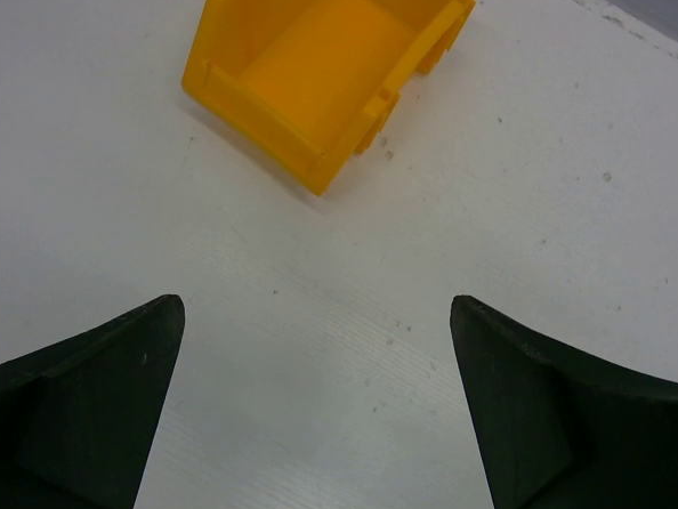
* **range to point (422, 347):** 0.306 metres
* **estimated depth of the yellow-orange plastic bin at (319, 67):** 0.339 metres
* **point (574, 107) distance from lens:** 0.366 metres
* **measured depth of point (229, 473):** 0.272 metres
* **closest to lens, point (666, 156) or point (128, 301):** point (128, 301)
* **point (666, 156) / the yellow-orange plastic bin at (319, 67) distance:** 0.296 metres
